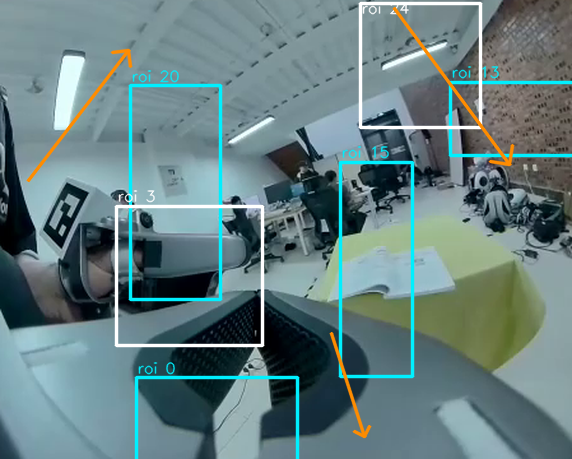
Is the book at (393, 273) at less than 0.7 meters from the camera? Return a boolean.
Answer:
true
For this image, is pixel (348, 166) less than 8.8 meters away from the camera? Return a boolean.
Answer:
true
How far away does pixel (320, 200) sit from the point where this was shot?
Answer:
Pixel (320, 200) sits about 2.21 meters away.
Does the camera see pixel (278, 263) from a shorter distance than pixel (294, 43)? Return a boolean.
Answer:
false
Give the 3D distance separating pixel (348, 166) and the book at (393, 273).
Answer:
Around 5.96 meters, point to point.
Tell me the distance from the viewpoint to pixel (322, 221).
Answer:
About 2.33 meters.
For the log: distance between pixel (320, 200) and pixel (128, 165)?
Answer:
The distance is about 3.05 meters.
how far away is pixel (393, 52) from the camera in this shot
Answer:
Looks like 2.45 meters.
